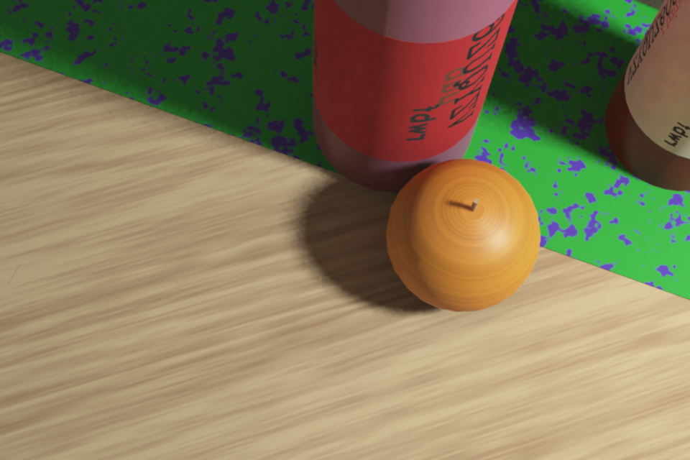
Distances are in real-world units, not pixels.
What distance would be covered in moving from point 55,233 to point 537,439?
26.7 centimetres

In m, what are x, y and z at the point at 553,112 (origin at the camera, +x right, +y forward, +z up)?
(0.115, 0.599, 0.065)

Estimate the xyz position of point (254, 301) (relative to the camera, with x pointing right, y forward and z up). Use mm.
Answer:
(-46, 556, -37)

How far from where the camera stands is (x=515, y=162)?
587mm

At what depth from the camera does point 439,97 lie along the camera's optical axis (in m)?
0.480

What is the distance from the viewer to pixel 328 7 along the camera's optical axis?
1.476 ft

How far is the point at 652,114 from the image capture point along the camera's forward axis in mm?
535

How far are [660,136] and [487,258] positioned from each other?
0.117 metres

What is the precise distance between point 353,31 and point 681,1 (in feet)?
0.486

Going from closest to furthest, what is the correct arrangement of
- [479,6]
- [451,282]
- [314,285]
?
1. [479,6]
2. [451,282]
3. [314,285]

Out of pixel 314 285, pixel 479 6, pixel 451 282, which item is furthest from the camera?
pixel 314 285

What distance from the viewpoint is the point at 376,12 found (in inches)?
16.60

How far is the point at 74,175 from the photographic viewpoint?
57.7cm

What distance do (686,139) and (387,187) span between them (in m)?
0.152

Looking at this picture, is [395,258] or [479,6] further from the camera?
[395,258]

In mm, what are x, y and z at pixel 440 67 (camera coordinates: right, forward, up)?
(40, 454, 68)

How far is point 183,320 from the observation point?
551 mm

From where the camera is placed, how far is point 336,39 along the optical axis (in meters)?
0.463

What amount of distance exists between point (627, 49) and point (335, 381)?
0.828ft

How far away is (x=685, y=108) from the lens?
0.512 metres

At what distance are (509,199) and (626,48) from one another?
0.526 feet

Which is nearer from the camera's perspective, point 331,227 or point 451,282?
point 451,282
